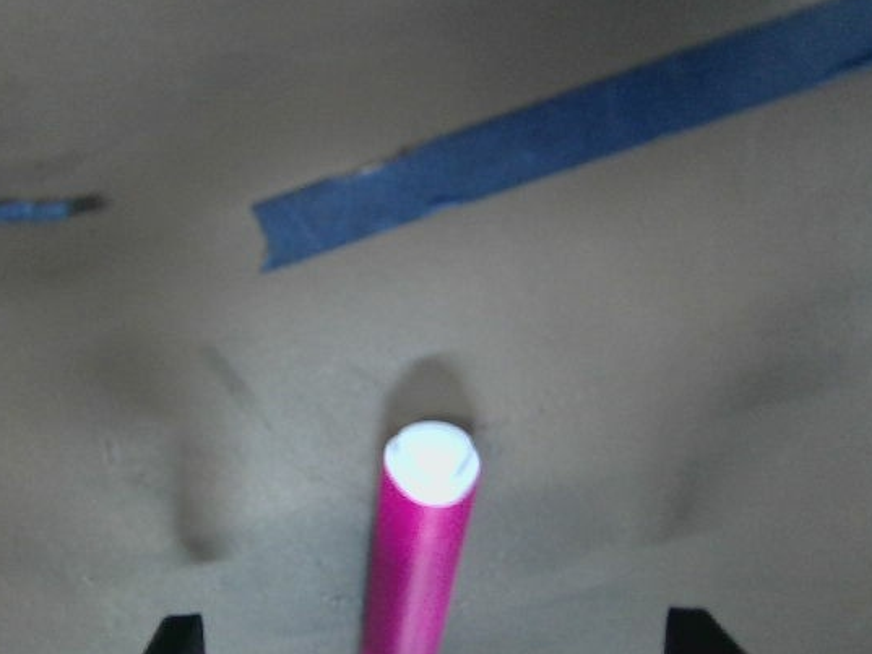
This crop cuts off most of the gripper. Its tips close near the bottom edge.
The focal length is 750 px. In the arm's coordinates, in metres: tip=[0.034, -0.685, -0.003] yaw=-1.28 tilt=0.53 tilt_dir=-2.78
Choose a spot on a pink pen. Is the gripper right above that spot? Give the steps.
Pink pen: pixel (414, 619)
Spot straight below the gripper: (431, 634)
Offset right in the image ≈ -0.005 m
Offset up in the image ≈ 0.022 m
Image right, in the arm's axes = (cos(yaw), sin(yaw)) = (cos(-1.28), sin(-1.28)) = (0.287, -0.958)
Image up, in the arm's axes = (-sin(yaw), cos(yaw)) = (0.958, 0.287)
Move = offset right × image right + offset up × image up = -0.005 × (0.287, -0.958) + 0.022 × (0.958, 0.287) = (0.020, 0.011) m
Goal = tip + move = (0.034, -0.685) + (0.020, 0.011) = (0.054, -0.674) m
Distance to move = √(0.020² + 0.011²) = 0.023 m
Lined up (within 0.02 m)? 0.023 ≥ 0.02, so no
